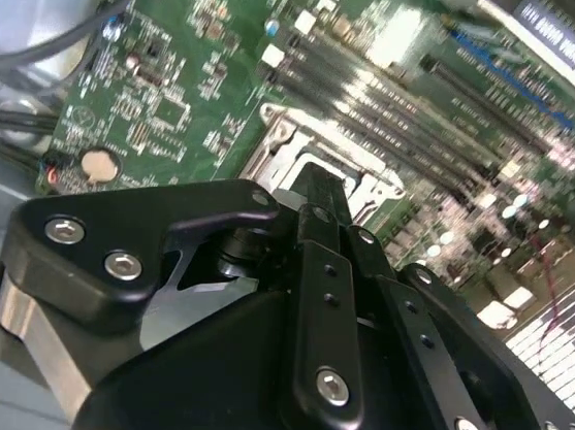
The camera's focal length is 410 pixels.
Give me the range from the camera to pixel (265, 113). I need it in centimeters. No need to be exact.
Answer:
23 centimeters
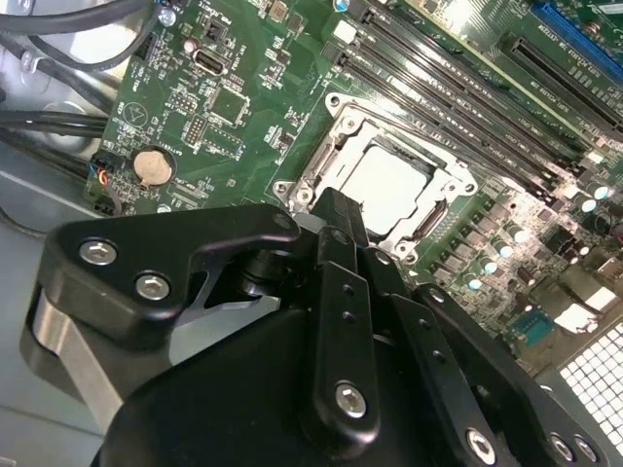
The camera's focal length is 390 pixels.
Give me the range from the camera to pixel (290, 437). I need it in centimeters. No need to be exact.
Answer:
6 centimeters
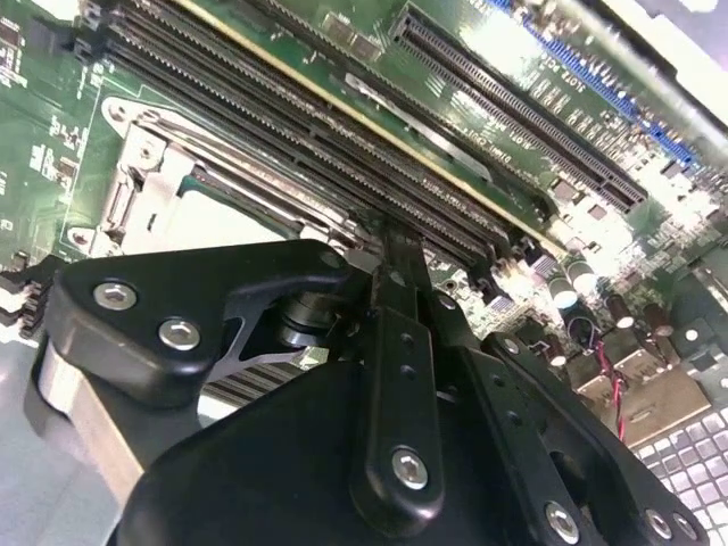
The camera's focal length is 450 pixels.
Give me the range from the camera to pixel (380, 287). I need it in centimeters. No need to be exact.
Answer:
11 centimeters
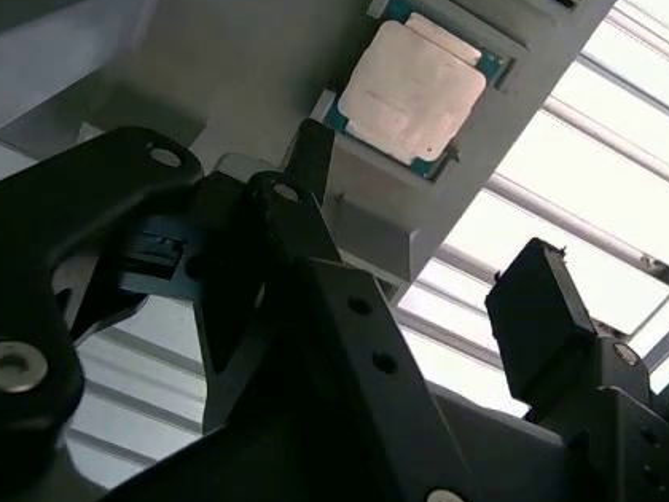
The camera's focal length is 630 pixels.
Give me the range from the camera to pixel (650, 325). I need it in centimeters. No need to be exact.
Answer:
29 centimeters
